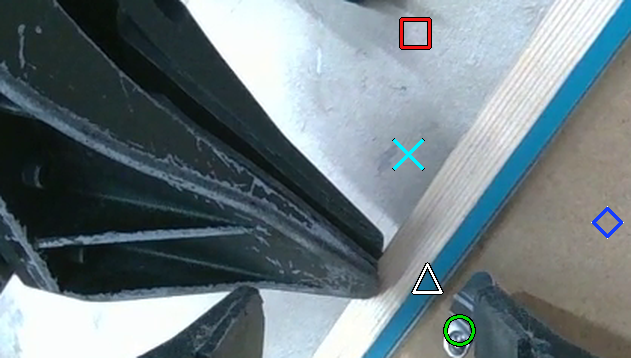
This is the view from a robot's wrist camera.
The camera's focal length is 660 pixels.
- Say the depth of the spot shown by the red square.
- around 7.8 in
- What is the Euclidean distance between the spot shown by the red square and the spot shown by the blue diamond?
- around 3.6 in
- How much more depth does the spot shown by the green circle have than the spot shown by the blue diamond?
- around 1.0 in
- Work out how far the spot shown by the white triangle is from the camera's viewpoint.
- around 6.2 in
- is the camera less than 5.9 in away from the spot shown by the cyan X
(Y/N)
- N
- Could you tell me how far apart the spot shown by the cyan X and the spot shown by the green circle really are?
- around 2.3 in
